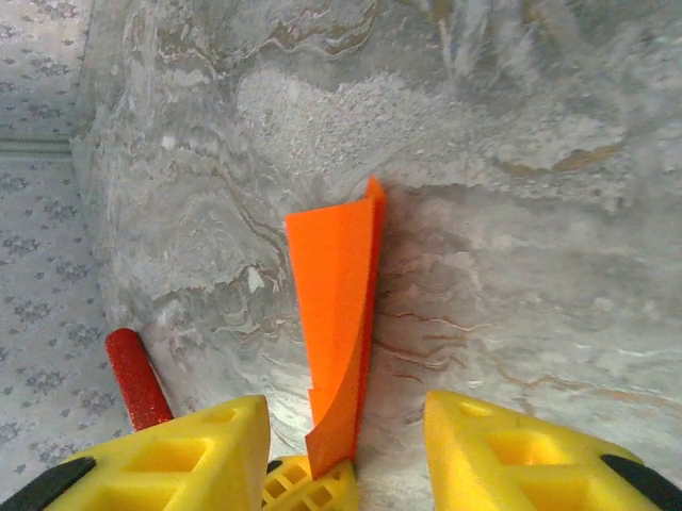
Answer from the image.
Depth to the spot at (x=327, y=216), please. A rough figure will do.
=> 21 centimeters
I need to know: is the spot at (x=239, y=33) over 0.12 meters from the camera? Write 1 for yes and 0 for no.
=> 1
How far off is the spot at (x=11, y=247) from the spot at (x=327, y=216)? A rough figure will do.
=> 72 centimeters
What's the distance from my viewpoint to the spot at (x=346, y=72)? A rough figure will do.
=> 19 centimeters
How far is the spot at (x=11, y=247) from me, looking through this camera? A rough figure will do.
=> 68 centimeters
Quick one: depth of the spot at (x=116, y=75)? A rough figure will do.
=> 47 centimeters
